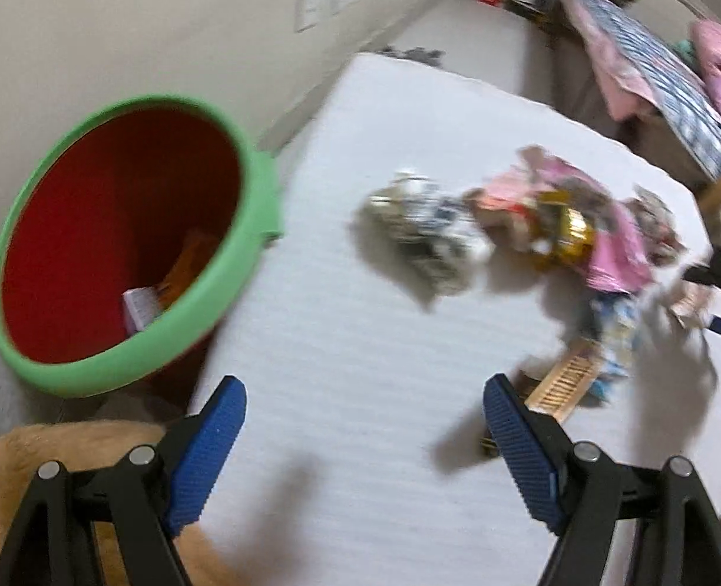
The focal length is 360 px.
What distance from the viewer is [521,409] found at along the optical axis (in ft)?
0.29

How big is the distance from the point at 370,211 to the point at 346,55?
38.42 inches

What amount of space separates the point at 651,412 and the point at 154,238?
1.736 ft

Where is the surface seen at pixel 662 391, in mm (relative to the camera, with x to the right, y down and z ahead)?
(262, 88, 225)

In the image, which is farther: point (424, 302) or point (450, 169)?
point (450, 169)

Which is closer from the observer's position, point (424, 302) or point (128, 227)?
point (424, 302)

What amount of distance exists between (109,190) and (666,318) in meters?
0.56

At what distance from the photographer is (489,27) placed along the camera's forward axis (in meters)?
1.53

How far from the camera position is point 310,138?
0.28 m

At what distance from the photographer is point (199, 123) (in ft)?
0.81

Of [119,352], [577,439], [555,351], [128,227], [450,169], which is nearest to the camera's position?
[119,352]

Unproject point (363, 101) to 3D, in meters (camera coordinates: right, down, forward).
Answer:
(0.003, -0.183, 0.314)

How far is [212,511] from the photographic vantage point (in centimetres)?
15.8

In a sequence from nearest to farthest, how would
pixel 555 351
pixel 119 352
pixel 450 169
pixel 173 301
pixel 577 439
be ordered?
pixel 119 352 → pixel 577 439 → pixel 555 351 → pixel 450 169 → pixel 173 301

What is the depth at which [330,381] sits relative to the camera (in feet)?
0.66

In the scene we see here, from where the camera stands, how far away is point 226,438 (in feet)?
0.32

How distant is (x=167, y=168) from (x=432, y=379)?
11.77 inches

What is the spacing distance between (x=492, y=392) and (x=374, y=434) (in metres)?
0.10

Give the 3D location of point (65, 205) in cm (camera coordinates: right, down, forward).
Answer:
(-27.8, -8.0, 24.9)

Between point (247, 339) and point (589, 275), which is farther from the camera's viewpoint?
point (589, 275)

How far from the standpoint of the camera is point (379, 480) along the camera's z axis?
180 mm

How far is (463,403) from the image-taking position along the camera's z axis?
0.20 meters

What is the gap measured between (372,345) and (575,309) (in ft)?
0.54
